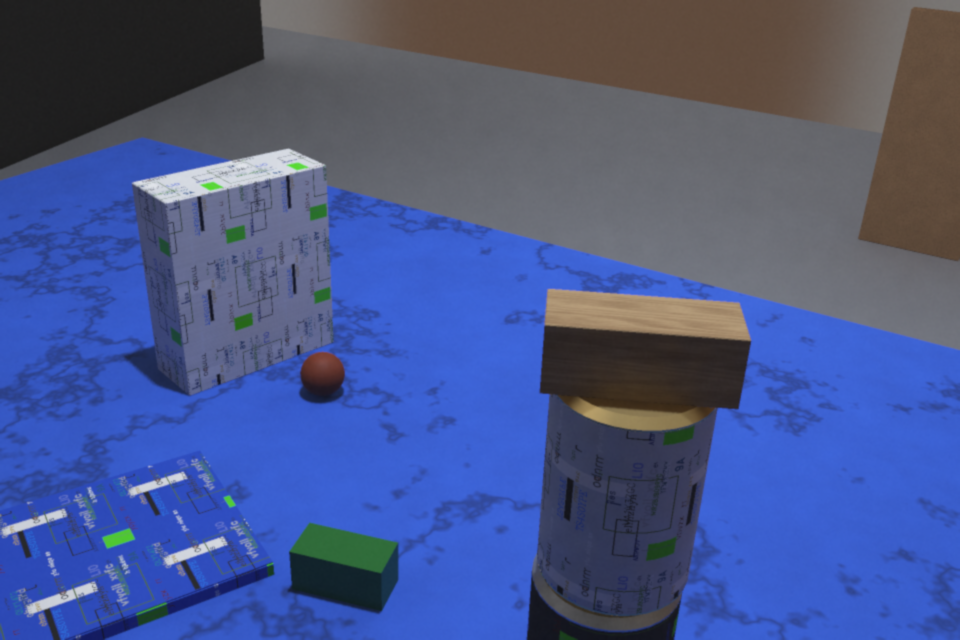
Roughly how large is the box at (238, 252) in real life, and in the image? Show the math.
Physical span ≈ 19.3 cm
Opposite edges: (226, 162), (256, 370)
Apparent span = √((256 − 226)² + (370 − 162)²) = 210 px
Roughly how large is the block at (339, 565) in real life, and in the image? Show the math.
Physical span ≈ 7.4 cm
Opposite edges: (289, 554), (398, 578)
Apparent span = √((398 − 289)² + (578 − 554)²) = 112 px
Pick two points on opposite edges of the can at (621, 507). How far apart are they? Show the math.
Physical span ≈ 7.0 cm
Opposite edges: (541, 501), (698, 514)
Apparent span = √((698 − 541)² + (514 − 501)²) = 158 px
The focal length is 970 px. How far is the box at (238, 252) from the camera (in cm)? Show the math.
Depth = focal length × physical span / apparent span = 970 × 19.3 / 210 = 89.1 cm
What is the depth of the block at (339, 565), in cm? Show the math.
Depth = focal length × physical span / apparent span = 970 × 7.4 / 112 = 64.1 cm
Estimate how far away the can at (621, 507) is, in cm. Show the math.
Depth = focal length × physical span / apparent span = 970 × 7.0 / 158 = 43.0 cm
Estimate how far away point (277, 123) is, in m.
4.486
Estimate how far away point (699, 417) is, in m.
0.403
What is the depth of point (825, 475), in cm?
79.4
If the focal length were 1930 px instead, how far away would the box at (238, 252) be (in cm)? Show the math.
Depth = focal length × physical span / apparent span = 1930 × 19.3 / 210 = 177.4 cm
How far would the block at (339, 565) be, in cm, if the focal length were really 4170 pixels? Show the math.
Depth = focal length × physical span / apparent span = 4170 × 7.4 / 112 = 275.5 cm
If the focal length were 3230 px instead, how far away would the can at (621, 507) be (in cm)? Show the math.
Depth = focal length × physical span / apparent span = 3230 × 7.0 / 158 = 143.1 cm
